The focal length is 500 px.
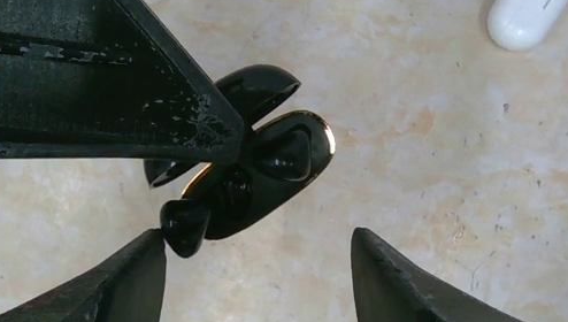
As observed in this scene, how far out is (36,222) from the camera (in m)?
0.365

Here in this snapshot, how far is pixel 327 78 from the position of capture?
358mm

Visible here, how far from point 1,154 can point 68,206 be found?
276 millimetres

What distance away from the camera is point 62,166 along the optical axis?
1.202ft

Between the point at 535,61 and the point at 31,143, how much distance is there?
339mm

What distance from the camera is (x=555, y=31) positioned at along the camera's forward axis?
1.149 feet

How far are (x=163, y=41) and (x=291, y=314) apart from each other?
26.9 centimetres

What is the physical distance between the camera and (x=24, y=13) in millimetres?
107

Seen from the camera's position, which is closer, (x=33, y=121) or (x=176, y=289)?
(x=33, y=121)

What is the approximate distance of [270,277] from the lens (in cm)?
35.1

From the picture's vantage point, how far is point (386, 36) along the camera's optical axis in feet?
1.173

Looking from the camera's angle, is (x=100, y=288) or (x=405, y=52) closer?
(x=100, y=288)

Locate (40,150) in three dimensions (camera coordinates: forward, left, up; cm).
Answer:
(11.2, 5.6, 0.3)

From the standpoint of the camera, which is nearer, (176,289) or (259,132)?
(259,132)

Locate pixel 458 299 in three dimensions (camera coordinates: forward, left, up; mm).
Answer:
(92, -32, -26)

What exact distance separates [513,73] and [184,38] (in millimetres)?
236

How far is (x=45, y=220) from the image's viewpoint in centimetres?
36.5

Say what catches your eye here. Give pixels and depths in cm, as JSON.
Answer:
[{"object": "table", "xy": [531, 179], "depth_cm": 34.5}]
